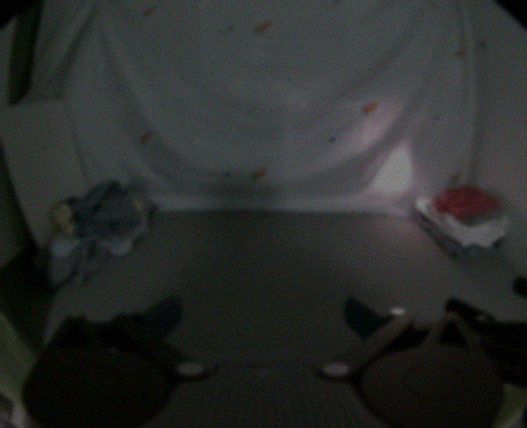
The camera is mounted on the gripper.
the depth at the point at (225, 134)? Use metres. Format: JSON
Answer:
{"estimate_m": 0.851}
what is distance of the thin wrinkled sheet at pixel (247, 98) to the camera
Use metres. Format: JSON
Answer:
{"estimate_m": 0.783}
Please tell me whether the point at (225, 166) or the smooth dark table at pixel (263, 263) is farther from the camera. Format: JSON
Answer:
{"estimate": "point at (225, 166)"}
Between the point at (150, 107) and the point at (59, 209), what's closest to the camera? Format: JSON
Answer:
{"estimate": "point at (59, 209)"}
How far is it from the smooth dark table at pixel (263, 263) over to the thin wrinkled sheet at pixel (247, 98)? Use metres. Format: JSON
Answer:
{"estimate_m": 0.581}
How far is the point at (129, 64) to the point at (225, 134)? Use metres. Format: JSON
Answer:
{"estimate_m": 0.536}
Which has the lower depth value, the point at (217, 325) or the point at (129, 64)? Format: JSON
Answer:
{"estimate": "point at (217, 325)"}
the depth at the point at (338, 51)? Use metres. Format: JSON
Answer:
{"estimate_m": 0.665}
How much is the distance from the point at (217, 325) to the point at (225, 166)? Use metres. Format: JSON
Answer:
{"estimate_m": 0.623}
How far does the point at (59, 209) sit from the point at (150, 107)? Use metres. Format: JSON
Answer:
{"estimate_m": 0.519}
